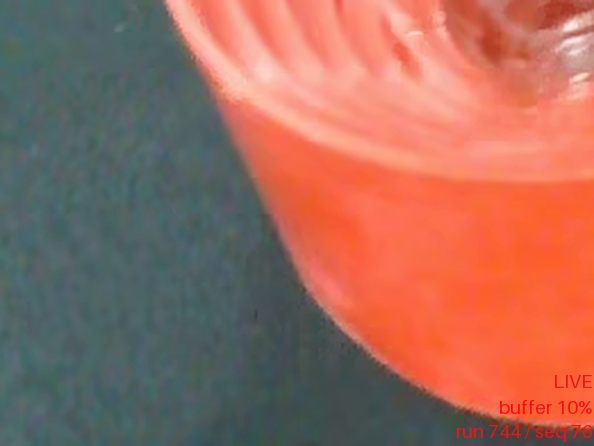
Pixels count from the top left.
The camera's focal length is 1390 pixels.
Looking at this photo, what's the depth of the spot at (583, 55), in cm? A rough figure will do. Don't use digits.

Sixteen centimetres.

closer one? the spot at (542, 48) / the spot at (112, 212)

The spot at (542, 48).

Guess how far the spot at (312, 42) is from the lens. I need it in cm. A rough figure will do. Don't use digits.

Sixteen centimetres.

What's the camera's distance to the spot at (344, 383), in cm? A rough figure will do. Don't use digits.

Eighteen centimetres.

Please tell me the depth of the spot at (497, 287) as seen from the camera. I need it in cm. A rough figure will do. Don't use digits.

Fourteen centimetres.

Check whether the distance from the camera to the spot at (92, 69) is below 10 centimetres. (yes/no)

No.

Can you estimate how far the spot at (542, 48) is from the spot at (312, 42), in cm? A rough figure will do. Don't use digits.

Three centimetres.

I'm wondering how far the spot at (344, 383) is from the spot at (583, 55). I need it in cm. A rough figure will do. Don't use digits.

Five centimetres.

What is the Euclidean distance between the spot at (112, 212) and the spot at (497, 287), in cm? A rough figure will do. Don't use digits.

Eight centimetres.

